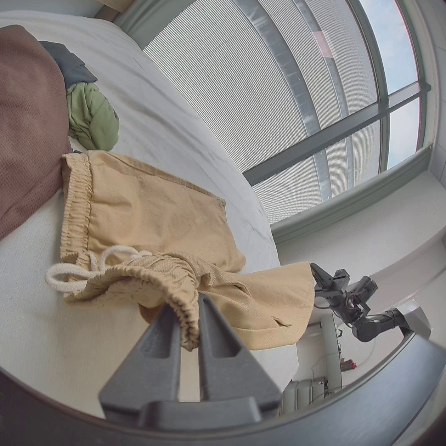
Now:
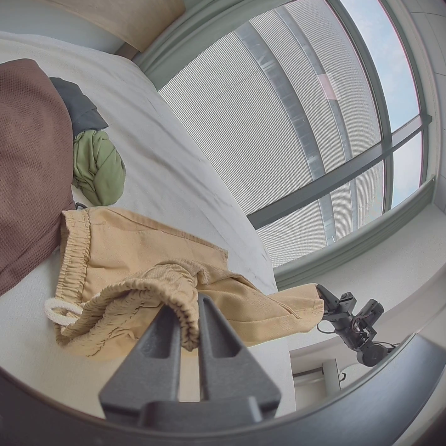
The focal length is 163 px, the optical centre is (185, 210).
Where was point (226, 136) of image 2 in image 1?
[218, 92]
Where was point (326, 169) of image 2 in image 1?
[321, 127]
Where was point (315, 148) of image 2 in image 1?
[311, 107]
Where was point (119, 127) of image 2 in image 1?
[108, 83]
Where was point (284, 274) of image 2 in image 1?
[281, 230]
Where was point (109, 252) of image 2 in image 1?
[110, 189]
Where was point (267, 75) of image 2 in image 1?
[258, 31]
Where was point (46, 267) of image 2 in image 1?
[51, 206]
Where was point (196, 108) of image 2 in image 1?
[184, 64]
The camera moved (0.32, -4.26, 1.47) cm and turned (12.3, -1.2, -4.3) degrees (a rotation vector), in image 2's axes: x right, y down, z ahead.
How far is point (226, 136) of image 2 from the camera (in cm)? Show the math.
In image 1: (218, 92)
Lens distortion: too large to triangulate
Depth ≈ 112.1 cm
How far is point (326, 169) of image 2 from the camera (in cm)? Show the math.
In image 1: (321, 127)
Lens distortion: too large to triangulate
Depth ≈ 117.4 cm
